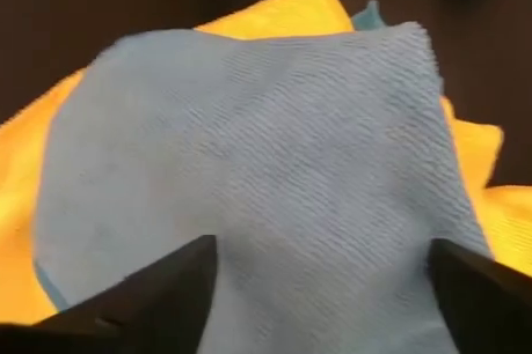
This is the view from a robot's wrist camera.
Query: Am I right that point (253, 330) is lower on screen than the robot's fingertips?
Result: yes
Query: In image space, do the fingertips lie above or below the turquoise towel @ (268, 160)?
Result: below
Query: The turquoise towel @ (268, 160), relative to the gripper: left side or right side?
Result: left
